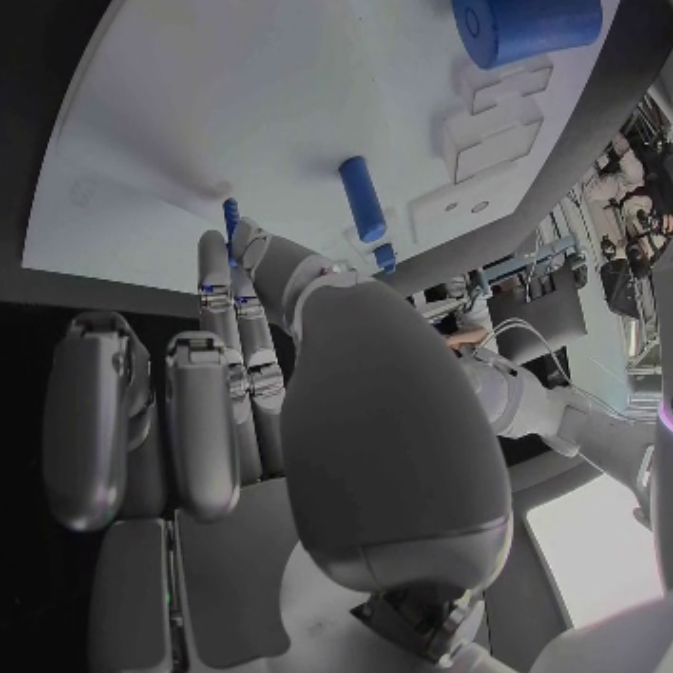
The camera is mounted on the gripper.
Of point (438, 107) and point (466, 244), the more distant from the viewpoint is point (466, 244).
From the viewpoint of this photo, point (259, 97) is 85 millimetres away.
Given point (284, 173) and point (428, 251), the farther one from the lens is point (428, 251).
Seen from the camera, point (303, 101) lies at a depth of 97 millimetres.
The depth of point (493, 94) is 105 millimetres.
